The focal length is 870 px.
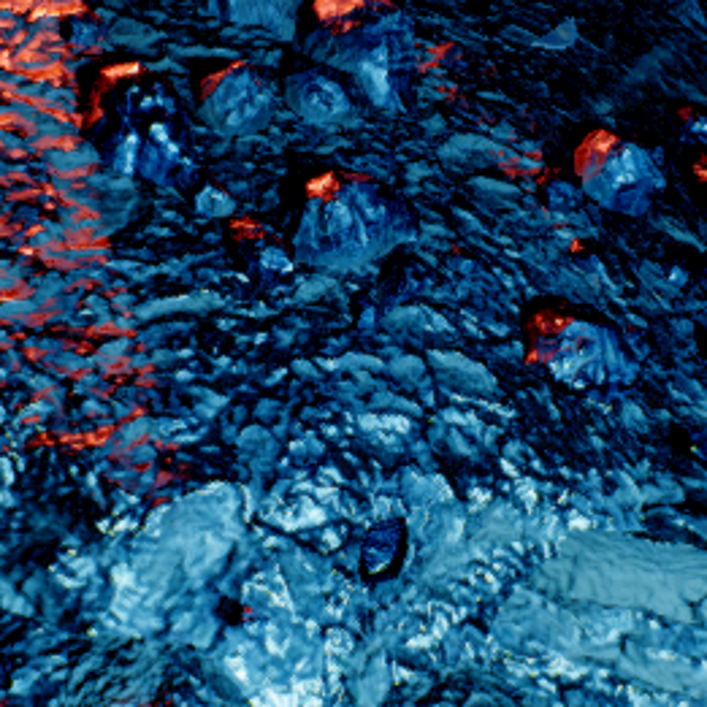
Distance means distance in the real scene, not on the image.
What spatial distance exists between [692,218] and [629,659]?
124cm

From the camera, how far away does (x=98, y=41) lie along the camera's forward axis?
1853mm

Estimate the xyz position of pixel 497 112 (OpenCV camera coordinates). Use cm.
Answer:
(37, -62, 215)

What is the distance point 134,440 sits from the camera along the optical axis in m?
1.39

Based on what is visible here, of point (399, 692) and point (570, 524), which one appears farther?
point (570, 524)

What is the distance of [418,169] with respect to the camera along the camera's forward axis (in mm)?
1944

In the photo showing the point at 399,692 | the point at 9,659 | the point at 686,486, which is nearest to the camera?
the point at 9,659

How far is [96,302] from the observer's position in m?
1.50

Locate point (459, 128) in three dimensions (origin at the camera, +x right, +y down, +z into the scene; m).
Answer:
(0.26, -0.56, 2.08)

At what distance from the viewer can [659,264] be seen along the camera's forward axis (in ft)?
6.77

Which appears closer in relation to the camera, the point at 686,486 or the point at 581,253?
the point at 686,486

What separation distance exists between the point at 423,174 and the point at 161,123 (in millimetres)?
607

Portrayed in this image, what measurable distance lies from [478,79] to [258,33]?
576 millimetres

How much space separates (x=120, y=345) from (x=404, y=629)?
65 cm

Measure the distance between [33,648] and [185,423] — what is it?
38 centimetres

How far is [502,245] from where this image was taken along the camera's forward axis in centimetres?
189

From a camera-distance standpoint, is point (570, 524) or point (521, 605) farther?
point (570, 524)

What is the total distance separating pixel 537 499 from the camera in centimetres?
158

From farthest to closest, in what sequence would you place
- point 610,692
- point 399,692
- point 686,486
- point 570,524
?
point 686,486, point 570,524, point 610,692, point 399,692

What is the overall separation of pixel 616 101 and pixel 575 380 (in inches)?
44.8

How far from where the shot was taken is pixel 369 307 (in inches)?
63.9

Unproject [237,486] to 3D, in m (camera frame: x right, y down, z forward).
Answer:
(-0.18, 0.20, 1.39)

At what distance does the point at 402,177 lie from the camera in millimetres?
1909
